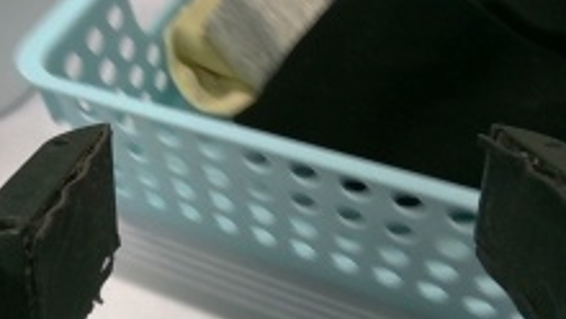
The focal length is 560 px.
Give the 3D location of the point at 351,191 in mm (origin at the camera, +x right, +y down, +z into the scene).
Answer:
(19, 9, 162)

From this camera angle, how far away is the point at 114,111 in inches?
6.80

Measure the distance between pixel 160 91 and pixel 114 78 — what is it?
3.8cm

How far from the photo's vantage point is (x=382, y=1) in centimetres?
19.8

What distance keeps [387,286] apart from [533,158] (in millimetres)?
119

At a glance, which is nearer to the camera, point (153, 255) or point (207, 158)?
point (207, 158)

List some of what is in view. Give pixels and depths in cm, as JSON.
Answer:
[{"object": "black socks", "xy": [423, 73], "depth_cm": 20.2}, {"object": "yellowish sock", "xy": [219, 34], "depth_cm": 24.6}]

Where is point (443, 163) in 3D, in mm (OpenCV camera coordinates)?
(59, 1, 210)

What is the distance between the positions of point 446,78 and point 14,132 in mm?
199

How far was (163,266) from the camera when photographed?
0.724 feet

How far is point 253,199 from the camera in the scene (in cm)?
18.4

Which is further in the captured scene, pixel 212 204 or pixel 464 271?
pixel 212 204

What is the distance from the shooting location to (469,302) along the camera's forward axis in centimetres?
18.6

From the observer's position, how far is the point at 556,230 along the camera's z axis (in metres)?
0.080

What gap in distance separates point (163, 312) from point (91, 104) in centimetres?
8.4

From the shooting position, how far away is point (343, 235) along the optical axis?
0.606 ft

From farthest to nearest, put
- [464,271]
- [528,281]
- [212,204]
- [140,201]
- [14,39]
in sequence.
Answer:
1. [14,39]
2. [140,201]
3. [212,204]
4. [464,271]
5. [528,281]

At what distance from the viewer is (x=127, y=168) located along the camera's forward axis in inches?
7.86
